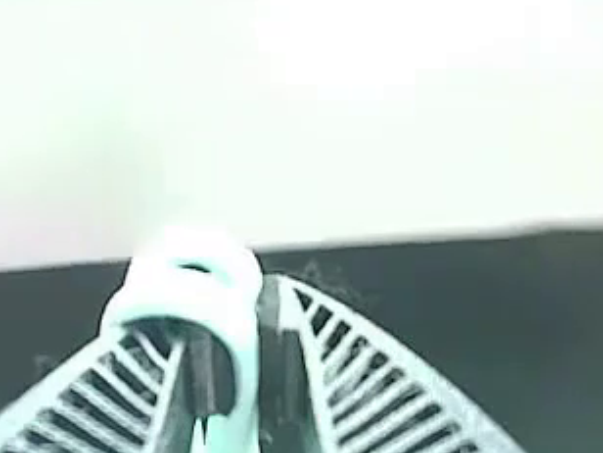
Depth of pixel x=277, y=173 from the viewer? Roughly is fine.
Approx. 586 millimeters.
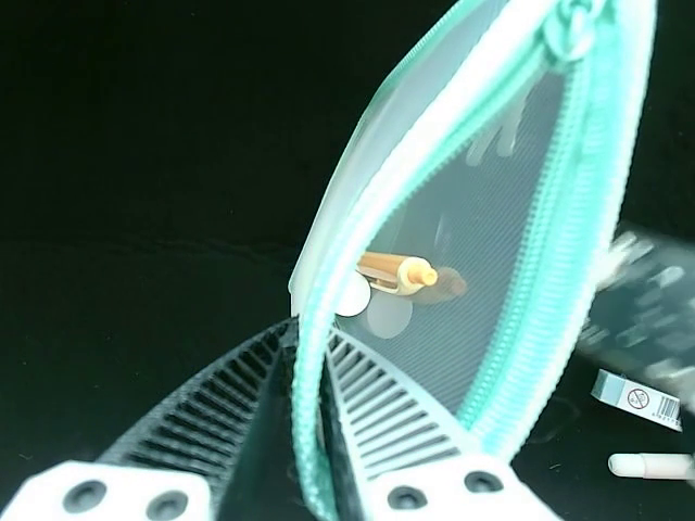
Depth of pixel x=58, y=86 from the viewer? Roughly is fine.
Approx. 354 millimeters.
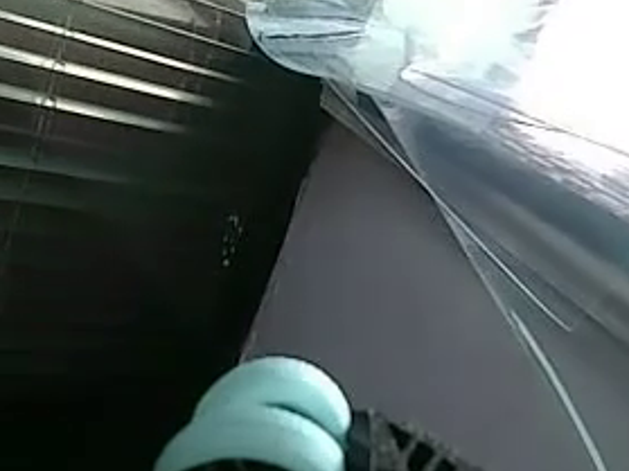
Depth of pixel x=567, y=120 from the viewer? Roughly is fine.
Approx. 567 millimeters.
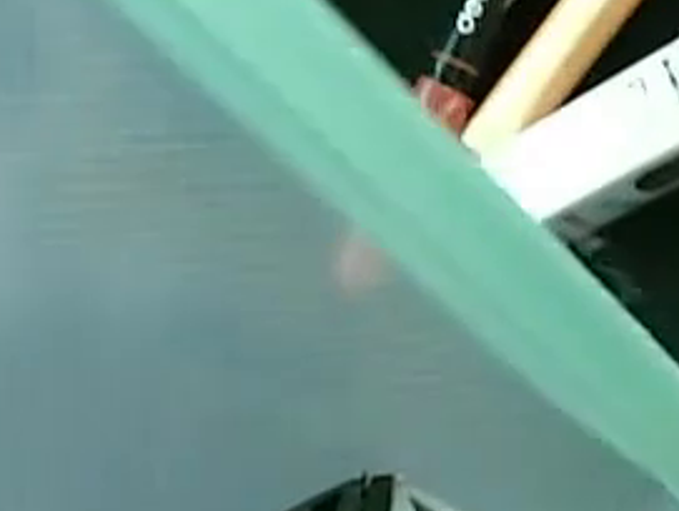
Depth of pixel x=467, y=21 from the viewer? Roughly is fine.
Approx. 195 millimeters.
